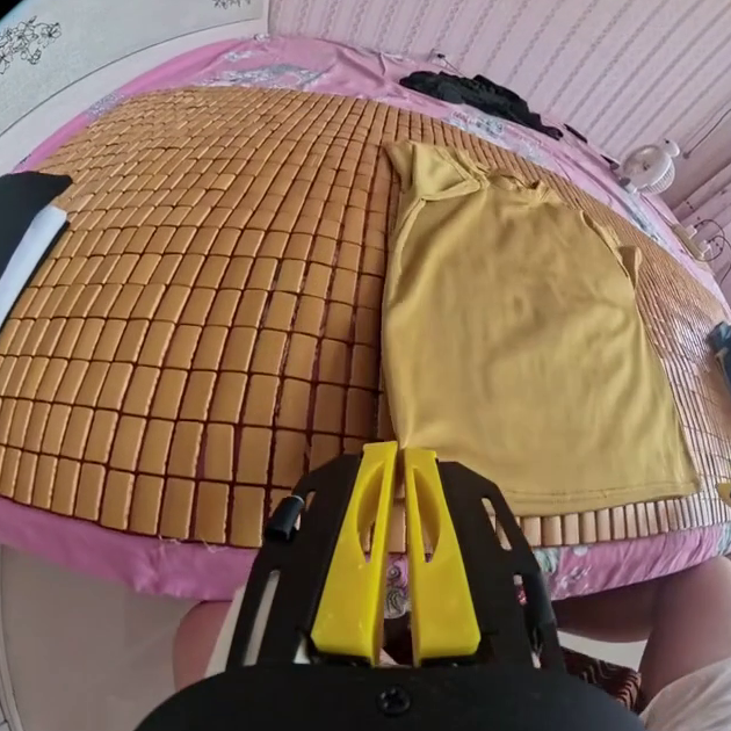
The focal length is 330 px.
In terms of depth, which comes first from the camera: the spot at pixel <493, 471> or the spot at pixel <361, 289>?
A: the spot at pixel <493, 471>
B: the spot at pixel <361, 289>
A
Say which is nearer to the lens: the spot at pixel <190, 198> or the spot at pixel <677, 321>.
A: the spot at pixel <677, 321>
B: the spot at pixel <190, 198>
B
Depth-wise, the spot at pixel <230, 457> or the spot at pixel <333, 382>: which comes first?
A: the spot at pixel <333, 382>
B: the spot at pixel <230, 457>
B
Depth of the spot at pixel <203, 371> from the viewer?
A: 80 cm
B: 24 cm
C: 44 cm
B
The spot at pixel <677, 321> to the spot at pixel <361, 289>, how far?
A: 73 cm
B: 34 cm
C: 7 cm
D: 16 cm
A
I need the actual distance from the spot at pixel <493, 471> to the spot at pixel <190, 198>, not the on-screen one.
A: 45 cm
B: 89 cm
A
